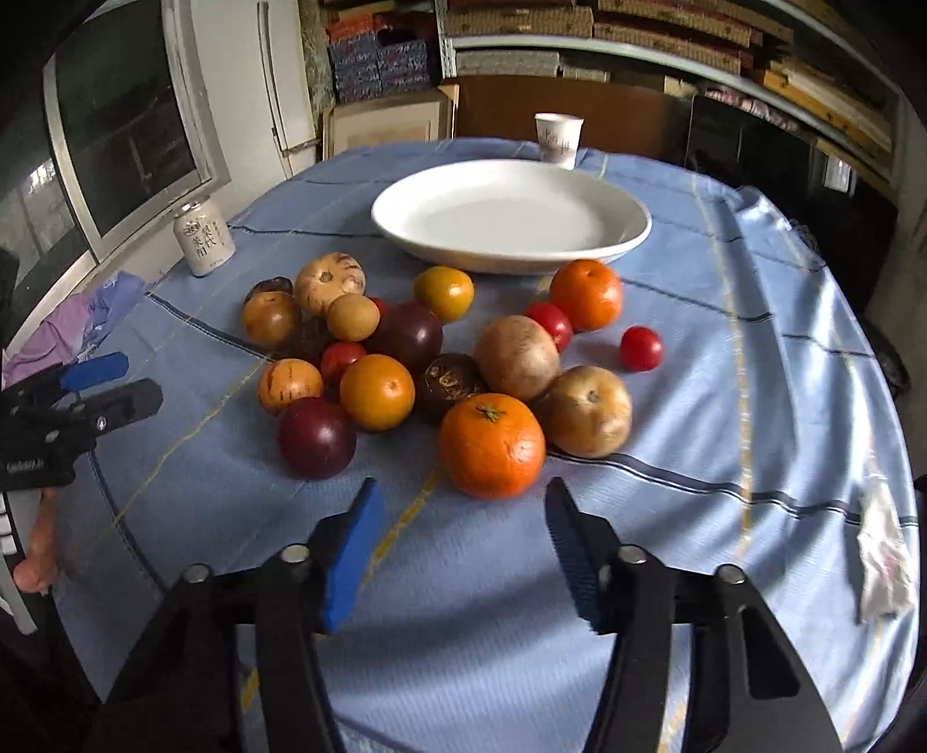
How wide do my fingers need to spread to hold the large orange at pixel column 493, row 446 (cm)? Tell me briefly. 4 cm or so.
Which sits further from the lens, the large orange at pixel column 493, row 446 or the empty white oval plate at pixel column 509, row 213? Tell me briefly. The empty white oval plate is further.
How far is the paper cup at pixel column 557, row 139 from where the picture was taken (cm)? Tell me briefly. I'd say 41 cm.
